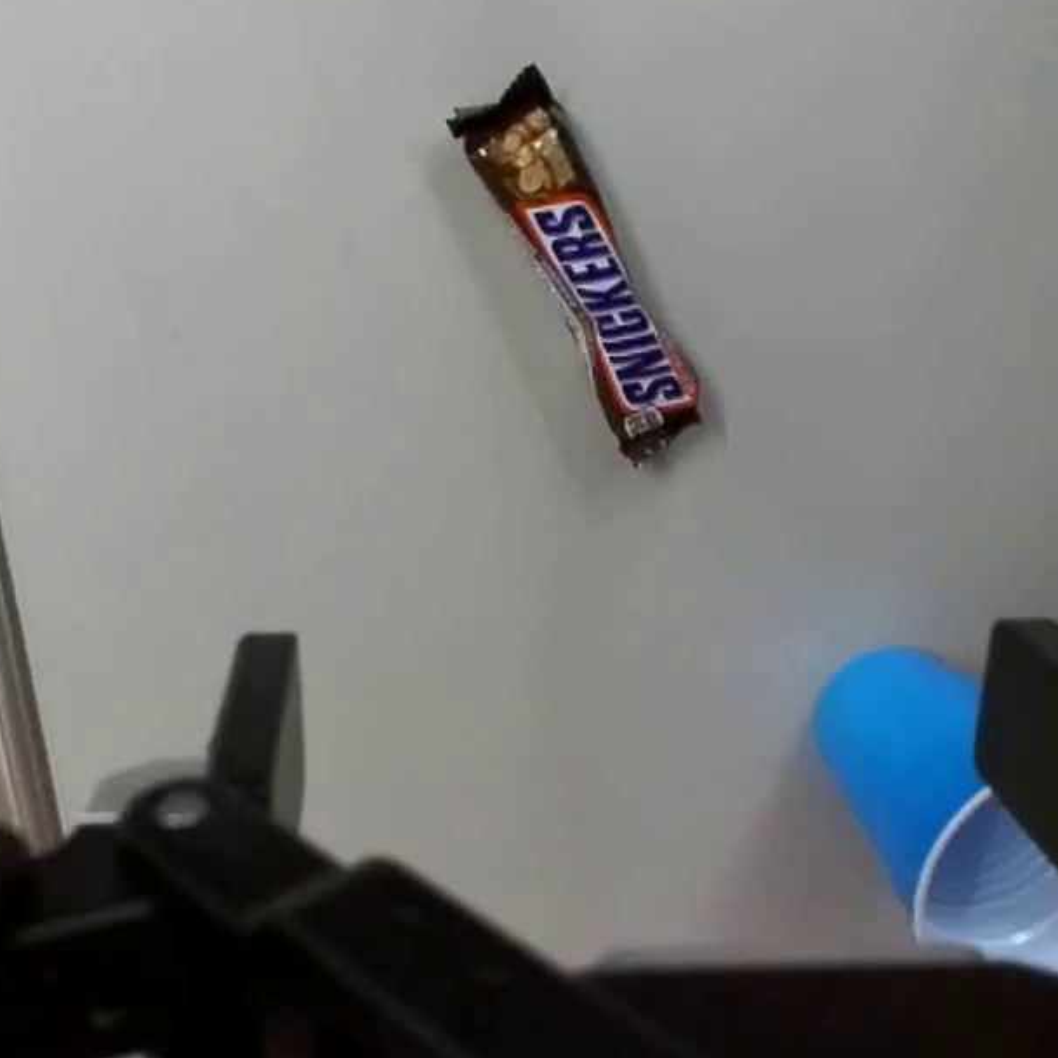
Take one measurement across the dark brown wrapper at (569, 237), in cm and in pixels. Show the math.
Actual size: about 12.2 cm
Edges: (496, 101), (675, 435)
Size in pixels = sqrt((675 - 496)^2 + (435 - 101)^2) = 379 px
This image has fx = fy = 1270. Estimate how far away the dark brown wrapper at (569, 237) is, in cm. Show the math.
Depth = focal length * actual size / size in pixels = 1270 * 12.2 / 379 = 40.9 cm
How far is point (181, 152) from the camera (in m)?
0.40
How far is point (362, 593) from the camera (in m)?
0.45
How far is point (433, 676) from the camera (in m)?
0.47
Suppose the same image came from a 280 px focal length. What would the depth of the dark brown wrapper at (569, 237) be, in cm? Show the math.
Depth = focal length * actual size / size in pixels = 280 * 12.2 / 379 = 9.0 cm
